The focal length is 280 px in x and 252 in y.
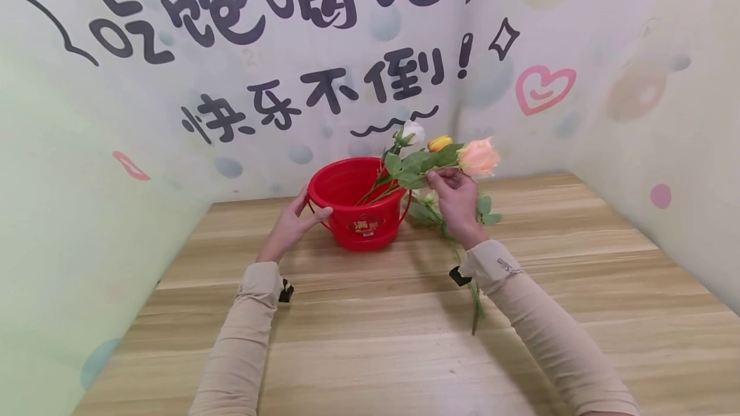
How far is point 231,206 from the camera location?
2.590 feet

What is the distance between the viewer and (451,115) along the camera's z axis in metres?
0.643

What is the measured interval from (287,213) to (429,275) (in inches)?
11.61

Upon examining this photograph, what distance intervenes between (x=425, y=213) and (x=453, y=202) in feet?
0.805

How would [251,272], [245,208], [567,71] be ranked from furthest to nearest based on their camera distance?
1. [245,208]
2. [567,71]
3. [251,272]

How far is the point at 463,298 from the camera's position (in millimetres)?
500

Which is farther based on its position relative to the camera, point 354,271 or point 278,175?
point 278,175

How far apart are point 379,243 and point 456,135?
347 mm

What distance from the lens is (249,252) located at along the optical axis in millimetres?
644

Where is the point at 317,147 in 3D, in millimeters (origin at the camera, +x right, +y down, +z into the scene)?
(-128, -162, 689)

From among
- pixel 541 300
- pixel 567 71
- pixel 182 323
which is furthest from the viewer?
pixel 567 71

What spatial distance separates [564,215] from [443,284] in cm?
34.1

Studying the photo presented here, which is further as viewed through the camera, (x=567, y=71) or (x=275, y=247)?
(x=567, y=71)

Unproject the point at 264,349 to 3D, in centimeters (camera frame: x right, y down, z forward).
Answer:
(-14.3, 21.2, 38.6)

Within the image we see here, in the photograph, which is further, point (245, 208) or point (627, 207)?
point (245, 208)

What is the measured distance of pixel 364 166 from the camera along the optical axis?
23.66 inches

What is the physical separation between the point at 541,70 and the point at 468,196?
418 mm

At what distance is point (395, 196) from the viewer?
1.721 feet

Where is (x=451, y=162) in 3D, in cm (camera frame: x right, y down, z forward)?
(13.7, -8.4, 48.0)

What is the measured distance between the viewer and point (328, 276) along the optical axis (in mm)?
574

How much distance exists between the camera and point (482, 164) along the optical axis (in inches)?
16.83

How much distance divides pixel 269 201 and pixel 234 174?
12.4cm

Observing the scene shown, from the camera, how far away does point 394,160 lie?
51.7cm
